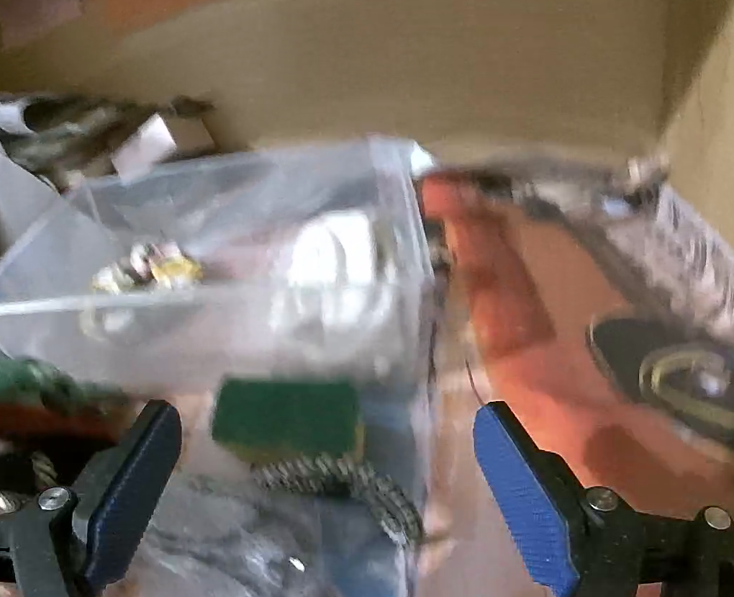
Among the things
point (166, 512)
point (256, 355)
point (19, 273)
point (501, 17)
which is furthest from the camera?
point (501, 17)

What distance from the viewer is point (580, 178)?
36.8 centimetres

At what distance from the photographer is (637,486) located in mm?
149

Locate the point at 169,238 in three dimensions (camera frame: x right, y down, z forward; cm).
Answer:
(-16.6, -5.1, 34.7)

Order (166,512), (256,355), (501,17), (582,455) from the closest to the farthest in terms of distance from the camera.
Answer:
(166,512) → (582,455) → (256,355) → (501,17)

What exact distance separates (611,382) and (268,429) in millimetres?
171

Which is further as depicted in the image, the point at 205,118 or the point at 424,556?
the point at 205,118

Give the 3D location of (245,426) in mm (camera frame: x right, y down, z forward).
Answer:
(-49, 53, 173)

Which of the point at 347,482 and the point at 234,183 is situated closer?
the point at 347,482

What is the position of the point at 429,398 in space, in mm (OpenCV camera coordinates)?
(31, 49, 213)

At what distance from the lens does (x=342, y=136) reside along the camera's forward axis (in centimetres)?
39.2

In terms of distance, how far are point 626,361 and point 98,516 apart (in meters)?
0.246

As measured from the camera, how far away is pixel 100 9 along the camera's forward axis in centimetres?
32.0

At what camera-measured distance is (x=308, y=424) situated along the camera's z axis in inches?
6.75

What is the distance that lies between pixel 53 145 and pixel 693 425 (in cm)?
49.8

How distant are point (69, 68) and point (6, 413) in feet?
1.384

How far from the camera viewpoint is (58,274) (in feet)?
0.865

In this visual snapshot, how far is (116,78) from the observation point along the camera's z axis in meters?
0.370

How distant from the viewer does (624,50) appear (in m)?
0.289

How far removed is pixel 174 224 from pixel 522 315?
283 mm

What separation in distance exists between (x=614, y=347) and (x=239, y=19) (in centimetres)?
38.8

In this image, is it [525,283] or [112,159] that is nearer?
[525,283]

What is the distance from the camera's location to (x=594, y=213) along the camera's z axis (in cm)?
35.3
